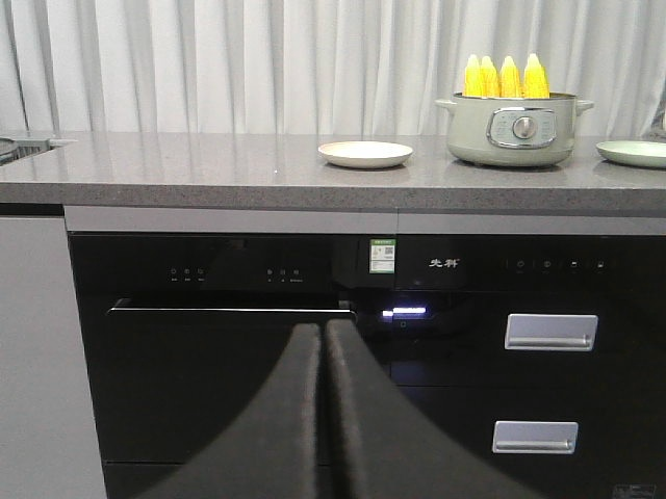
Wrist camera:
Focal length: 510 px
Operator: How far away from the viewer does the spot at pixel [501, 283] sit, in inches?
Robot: 36.7 in
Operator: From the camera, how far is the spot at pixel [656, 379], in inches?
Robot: 38.8 in
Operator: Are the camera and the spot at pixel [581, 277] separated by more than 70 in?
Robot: no
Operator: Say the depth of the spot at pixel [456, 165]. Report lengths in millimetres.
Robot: 1030 mm
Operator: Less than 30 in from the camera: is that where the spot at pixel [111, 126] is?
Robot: no
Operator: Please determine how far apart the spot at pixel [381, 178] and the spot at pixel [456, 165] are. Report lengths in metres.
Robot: 0.196 m
